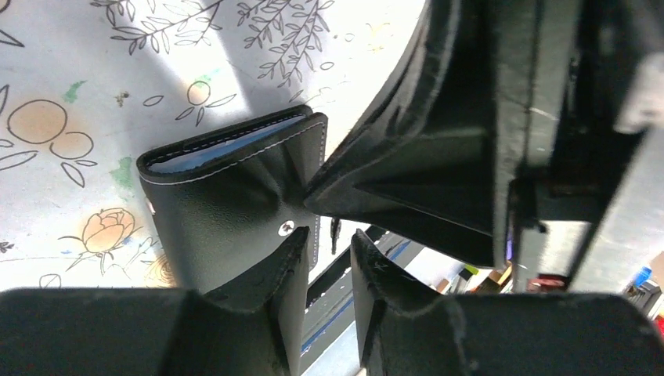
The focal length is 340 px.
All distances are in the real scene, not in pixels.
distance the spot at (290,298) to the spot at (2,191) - 83 mm.
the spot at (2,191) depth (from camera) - 90 mm.
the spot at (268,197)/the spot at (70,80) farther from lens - The spot at (268,197).
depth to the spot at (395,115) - 82 mm.
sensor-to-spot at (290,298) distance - 81 mm.
